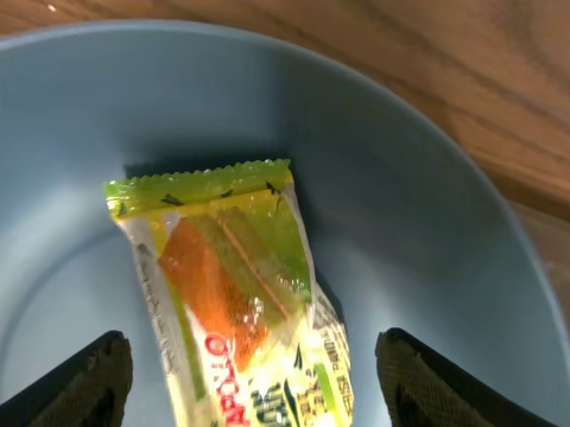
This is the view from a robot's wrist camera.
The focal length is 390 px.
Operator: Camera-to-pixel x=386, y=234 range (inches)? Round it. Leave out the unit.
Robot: 5
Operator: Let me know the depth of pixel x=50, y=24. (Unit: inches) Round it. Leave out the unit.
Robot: 5
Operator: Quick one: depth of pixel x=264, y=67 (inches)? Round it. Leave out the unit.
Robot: 4
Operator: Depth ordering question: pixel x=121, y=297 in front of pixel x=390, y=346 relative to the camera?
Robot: no
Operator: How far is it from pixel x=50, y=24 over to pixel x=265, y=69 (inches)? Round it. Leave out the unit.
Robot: 3
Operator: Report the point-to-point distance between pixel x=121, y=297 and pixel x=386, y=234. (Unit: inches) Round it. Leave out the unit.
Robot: 4
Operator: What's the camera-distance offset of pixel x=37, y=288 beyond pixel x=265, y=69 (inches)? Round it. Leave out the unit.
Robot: 1
